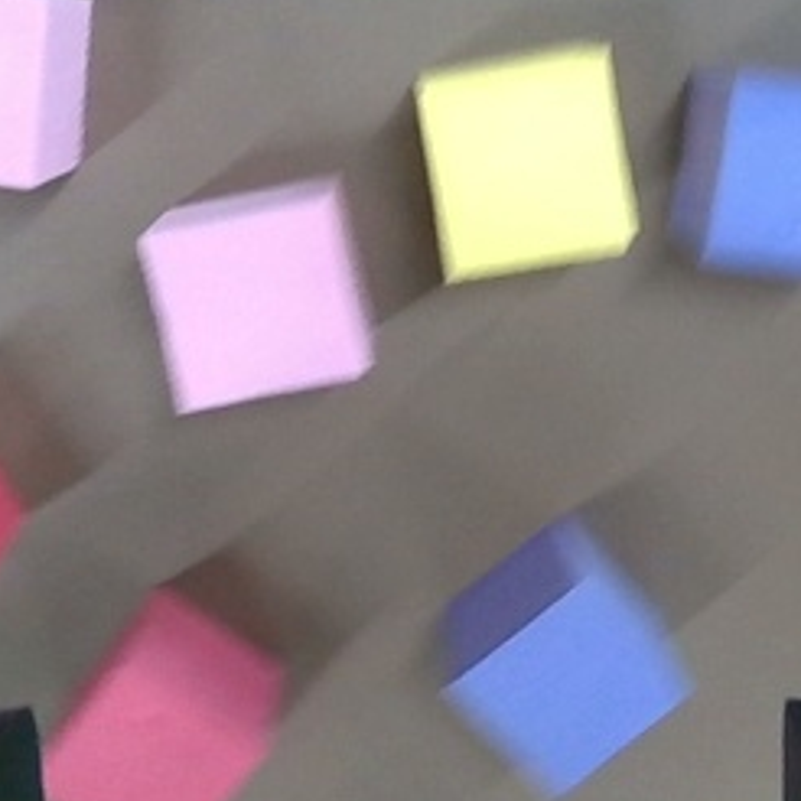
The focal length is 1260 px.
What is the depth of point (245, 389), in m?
0.411
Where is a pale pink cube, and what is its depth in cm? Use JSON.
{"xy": [252, 271], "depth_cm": 40.3}
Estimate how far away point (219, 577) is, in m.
0.484
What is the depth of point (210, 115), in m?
0.450
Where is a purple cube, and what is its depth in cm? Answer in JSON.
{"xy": [564, 669], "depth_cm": 43.8}
